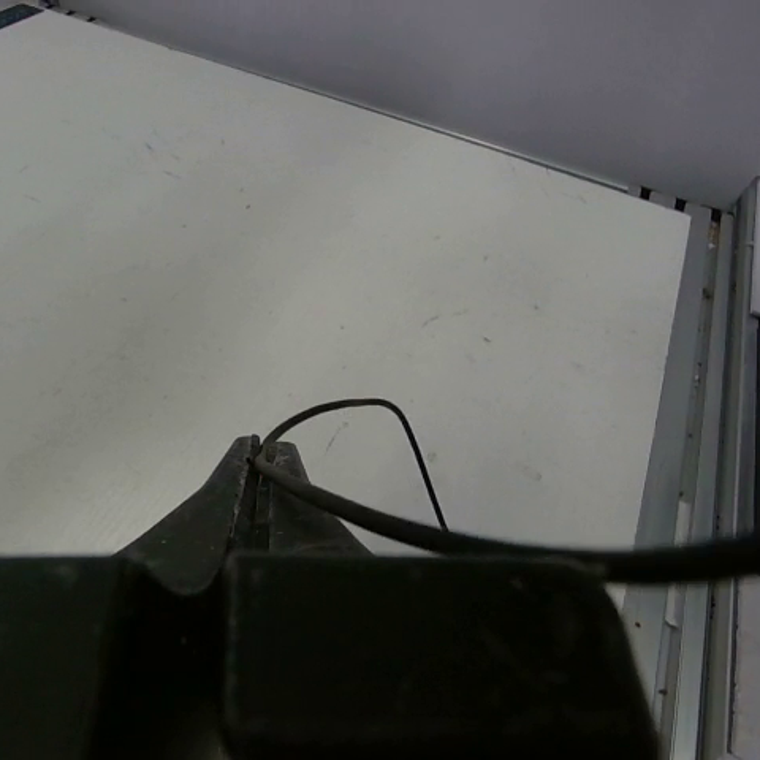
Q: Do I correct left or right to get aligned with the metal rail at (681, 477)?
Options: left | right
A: right
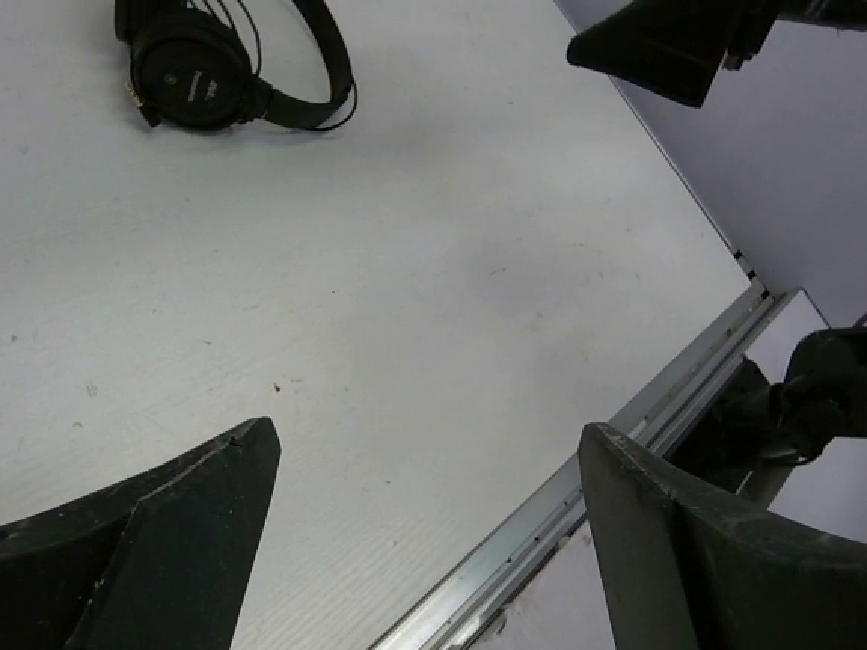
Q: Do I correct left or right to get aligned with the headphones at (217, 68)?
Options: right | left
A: left
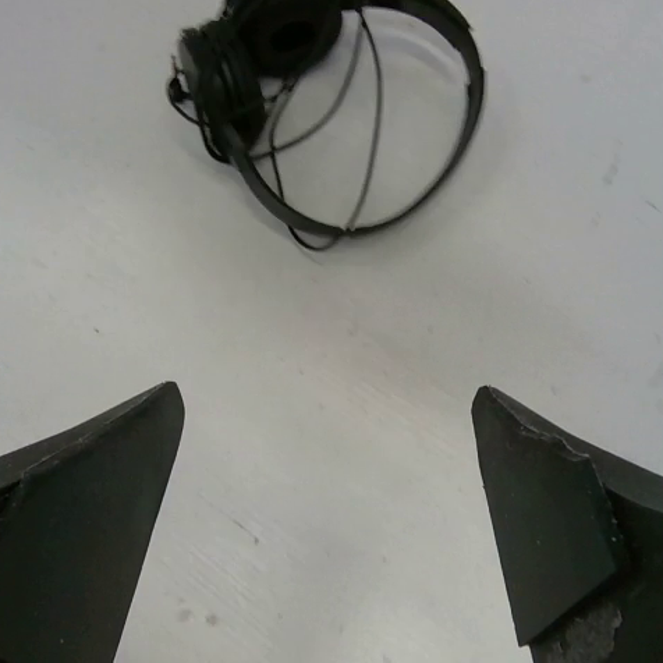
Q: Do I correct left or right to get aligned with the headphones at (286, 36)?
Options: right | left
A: left
